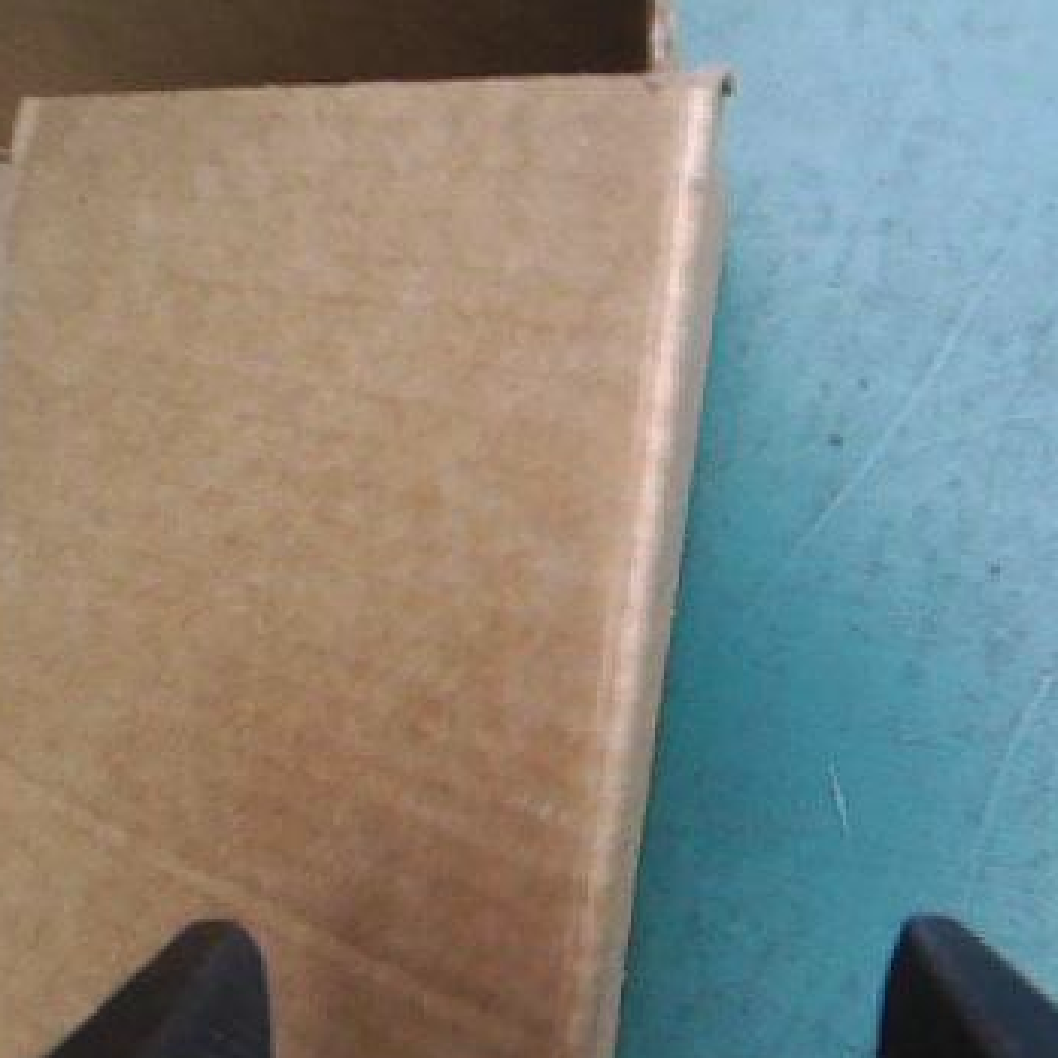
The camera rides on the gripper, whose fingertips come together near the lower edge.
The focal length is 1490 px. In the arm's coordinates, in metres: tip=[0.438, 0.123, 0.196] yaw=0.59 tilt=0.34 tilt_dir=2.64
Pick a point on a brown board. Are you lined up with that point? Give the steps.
Brown board: at (334, 583)
Where the gripper would land: (583, 978)
Gap right in the picture ≈ -0.028 m
Gap up in the picture ≈ 0.035 m
Picture right, in the arm's axes = (cos(yaw), sin(yaw)) = (cos(0.59), sin(0.59)) = (0.831, 0.556)
Picture up, in the arm's axes = (-sin(yaw), cos(yaw)) = (-0.556, 0.831)
Move = gap right × picture right + gap up × picture up = -0.028 × (0.831, 0.556) + 0.035 × (-0.556, 0.831) = (-0.043, 0.014) m
New position = tip + move = (0.438, 0.123) + (-0.043, 0.014) = (0.395, 0.137) m
Distance to move = √((-0.043)² + 0.014²) = 0.045 m
Lined up (within 0.02 m)? 0.045 ≥ 0.02, so no
